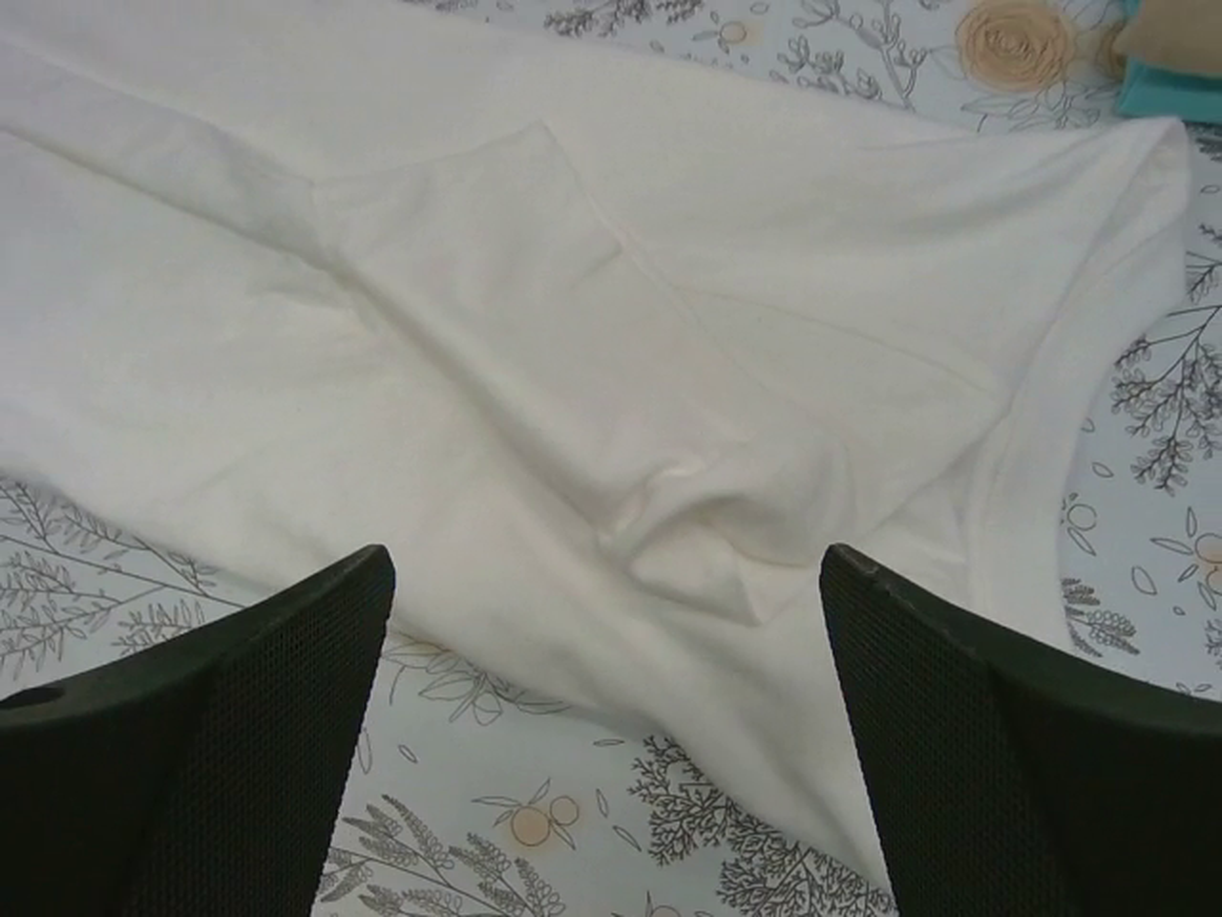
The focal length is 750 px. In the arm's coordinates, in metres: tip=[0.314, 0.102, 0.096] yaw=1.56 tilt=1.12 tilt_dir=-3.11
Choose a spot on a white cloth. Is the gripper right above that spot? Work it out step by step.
White cloth: at (646, 342)
Going straight down, the gripper lands at: (634, 595)
Offset right in the picture ~ 0.005 m
Offset up in the picture ~ 0.081 m
Picture right, in the arm's axes = (cos(yaw), sin(yaw)) = (cos(1.56), sin(1.56)) = (0.011, 1.000)
Picture up, in the arm's axes = (-sin(yaw), cos(yaw)) = (-1.000, 0.011)
Move = offset right * picture right + offset up * picture up = 0.005 * (0.011, 1.000) + 0.081 * (-1.000, 0.011) = (-0.081, 0.006) m
New position = tip + move = (0.314, 0.102) + (-0.081, 0.006) = (0.233, 0.108) m
Length of the move = sqrt((-0.081)**2 + 0.006**2) = 0.081 m
Lined up (within 0.02 m)? 0.081 >= 0.02, so no
